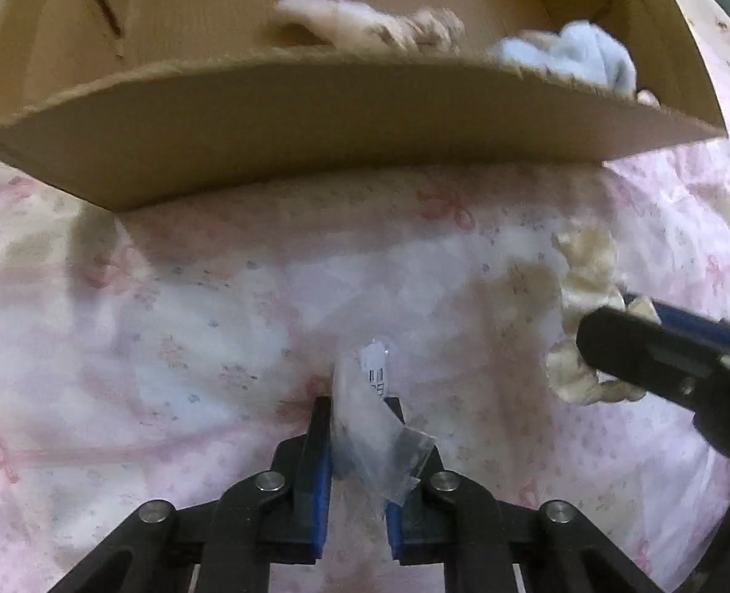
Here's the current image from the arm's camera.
<question>What's the distance from my viewpoint to the barcode label? A rough figure will do.</question>
<answer>about 11 centimeters</answer>
<question>Where along the depth axis is point [324, 381], counting from the camera? A rough figure will do.</question>
<answer>about 11 centimeters</answer>
<question>Is point [461, 209] more distant from the camera than 31 centimeters? Yes or no?</question>
<answer>no</answer>
